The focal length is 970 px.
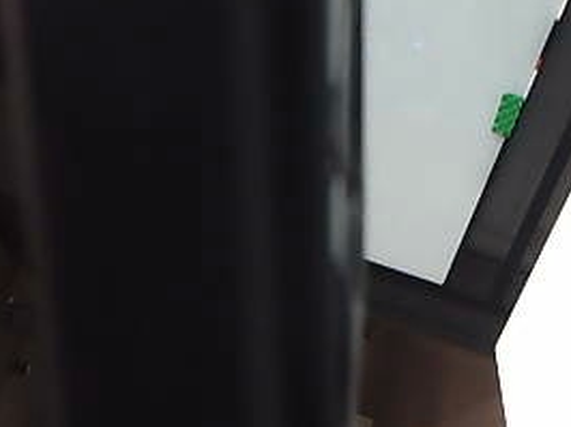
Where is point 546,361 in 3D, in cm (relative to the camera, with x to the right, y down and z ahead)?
(19.1, 10.8, 69.6)

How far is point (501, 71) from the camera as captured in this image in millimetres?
2669

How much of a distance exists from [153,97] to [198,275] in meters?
0.01

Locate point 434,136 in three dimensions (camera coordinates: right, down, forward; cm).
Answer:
(42.4, -22.1, 276.1)

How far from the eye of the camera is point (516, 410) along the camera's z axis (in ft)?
2.37

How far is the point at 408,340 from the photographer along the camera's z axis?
9.971 ft

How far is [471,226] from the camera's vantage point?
2843mm

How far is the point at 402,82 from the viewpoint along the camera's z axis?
2.73 m

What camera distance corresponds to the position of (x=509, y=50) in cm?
264.7

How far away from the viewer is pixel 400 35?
2.69 metres

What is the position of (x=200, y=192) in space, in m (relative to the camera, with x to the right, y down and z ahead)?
(-0.005, -0.001, 0.058)

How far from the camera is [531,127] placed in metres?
2.71

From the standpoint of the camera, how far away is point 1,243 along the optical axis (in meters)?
3.40
